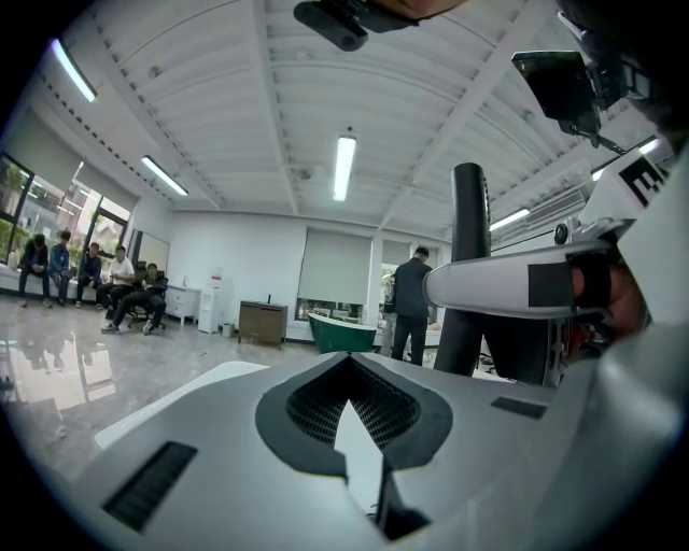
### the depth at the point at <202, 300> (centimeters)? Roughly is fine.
244

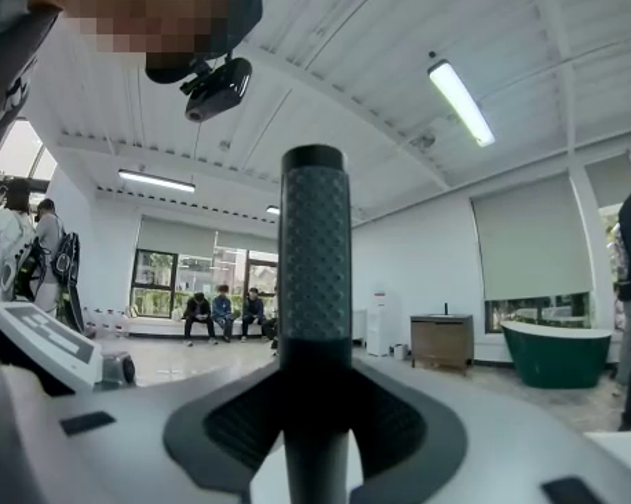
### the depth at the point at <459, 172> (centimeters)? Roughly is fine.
264

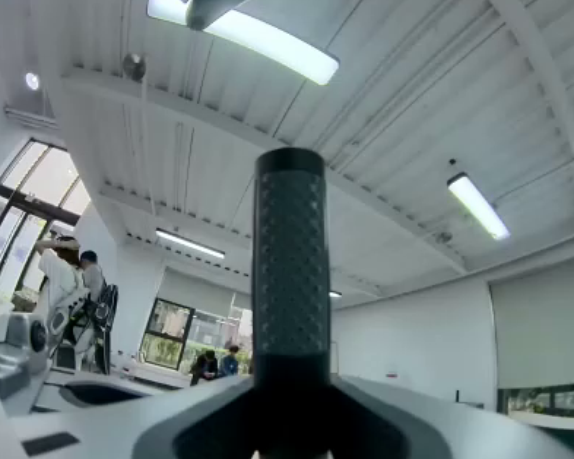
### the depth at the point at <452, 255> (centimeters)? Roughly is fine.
265

